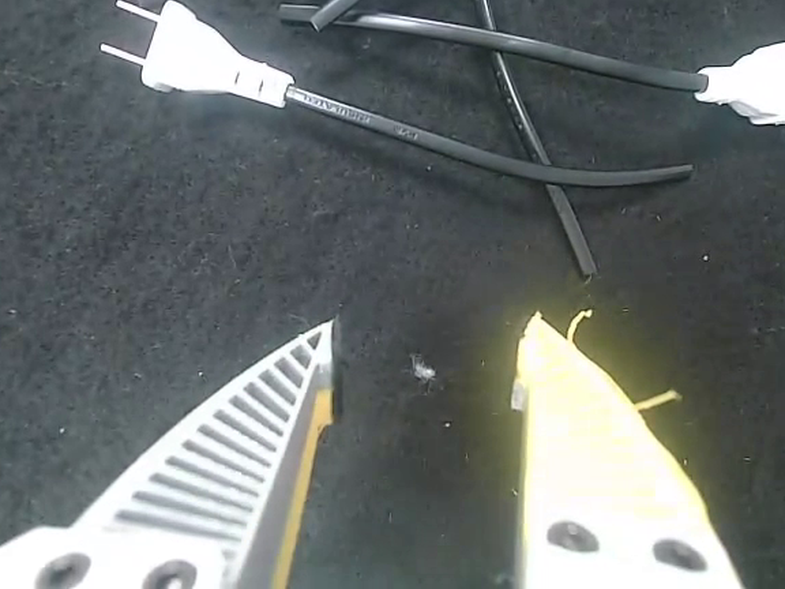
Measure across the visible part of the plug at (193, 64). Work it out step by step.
Actual span ≈ 2.0 cm
Opposite edges: (177, 89), (216, 30)
Span in pixels = √((216 - 177)² + (89 - 30)²) = 71 px
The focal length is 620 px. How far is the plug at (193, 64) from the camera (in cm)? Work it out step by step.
Depth = focal length · actual span / span in pixels = 620 · 2.0 / 71 = 17.5 cm
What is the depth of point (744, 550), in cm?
17.5
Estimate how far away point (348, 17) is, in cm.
18.7
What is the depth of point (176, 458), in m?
0.09
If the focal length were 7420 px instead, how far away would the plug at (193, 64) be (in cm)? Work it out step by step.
Depth = focal length · actual span / span in pixels = 7420 · 2.0 / 71 = 209.0 cm
